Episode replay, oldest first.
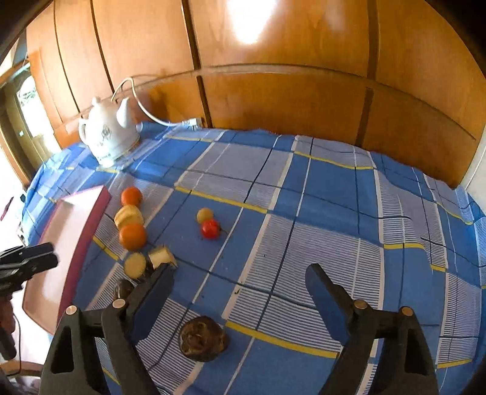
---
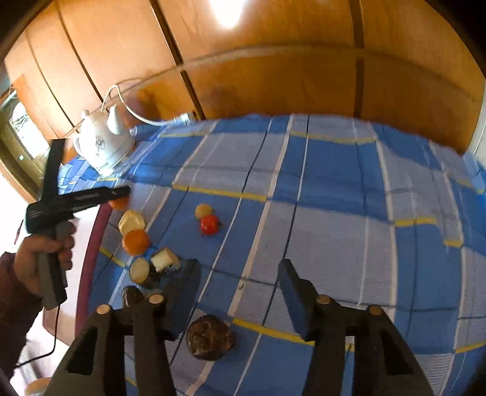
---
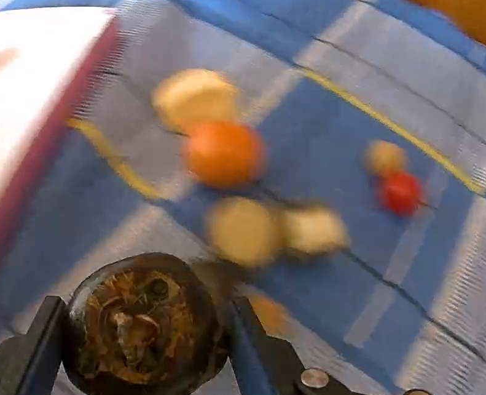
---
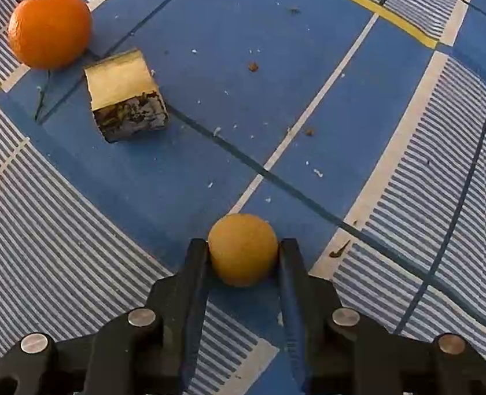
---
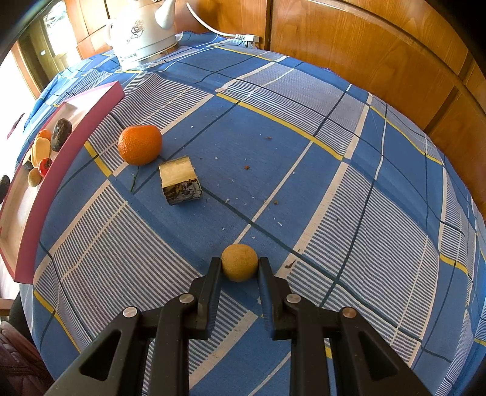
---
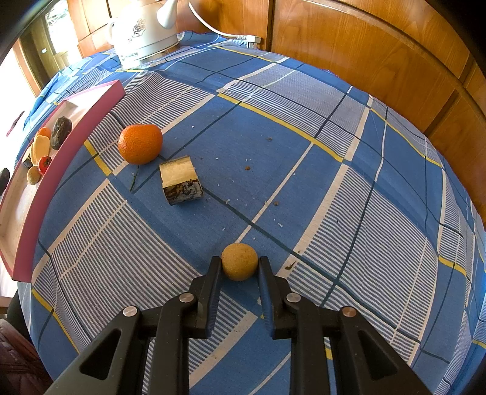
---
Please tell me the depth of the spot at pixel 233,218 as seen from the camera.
Approx. 5.4 inches.
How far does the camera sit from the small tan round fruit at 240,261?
Approx. 4.2 inches.
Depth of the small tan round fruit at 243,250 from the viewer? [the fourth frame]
Approx. 4.4 inches.
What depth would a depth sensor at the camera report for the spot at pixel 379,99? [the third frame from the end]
Approx. 5.7 inches.
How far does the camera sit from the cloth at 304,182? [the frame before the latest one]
Approx. 5.9 inches.
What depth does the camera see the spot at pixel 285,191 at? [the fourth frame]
Approx. 5.3 inches.
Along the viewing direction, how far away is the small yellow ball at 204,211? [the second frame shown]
Approx. 9.6 inches.
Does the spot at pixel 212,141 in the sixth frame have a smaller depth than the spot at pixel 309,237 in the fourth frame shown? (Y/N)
N.
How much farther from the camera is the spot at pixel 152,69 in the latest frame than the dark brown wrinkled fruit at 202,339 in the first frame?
3.3 inches.
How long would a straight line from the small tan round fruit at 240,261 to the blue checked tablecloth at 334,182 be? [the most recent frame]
Approx. 4.4 inches.
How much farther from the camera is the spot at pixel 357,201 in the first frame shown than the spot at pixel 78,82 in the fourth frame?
4.0 inches.
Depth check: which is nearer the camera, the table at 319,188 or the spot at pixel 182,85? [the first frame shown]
The table at 319,188.
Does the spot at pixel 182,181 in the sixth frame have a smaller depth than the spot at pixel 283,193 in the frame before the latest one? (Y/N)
Y.
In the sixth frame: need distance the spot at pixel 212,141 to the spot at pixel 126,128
Approx. 3.2 inches.
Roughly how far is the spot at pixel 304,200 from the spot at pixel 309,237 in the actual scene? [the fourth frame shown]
Approx. 0.6 inches.
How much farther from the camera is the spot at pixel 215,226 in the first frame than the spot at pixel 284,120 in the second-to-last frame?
2.1 inches.
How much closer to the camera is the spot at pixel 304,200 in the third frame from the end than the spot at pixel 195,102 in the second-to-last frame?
2.4 inches.
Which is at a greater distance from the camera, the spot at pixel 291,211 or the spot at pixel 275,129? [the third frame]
The spot at pixel 275,129.
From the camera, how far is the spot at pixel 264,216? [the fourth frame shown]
Approx. 5.2 inches.
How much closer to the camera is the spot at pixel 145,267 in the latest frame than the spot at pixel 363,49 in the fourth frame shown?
1.2 inches.
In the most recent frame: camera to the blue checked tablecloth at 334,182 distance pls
Approx. 6.0 inches.
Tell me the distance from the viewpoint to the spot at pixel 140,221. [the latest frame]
Approx. 5.3 inches.
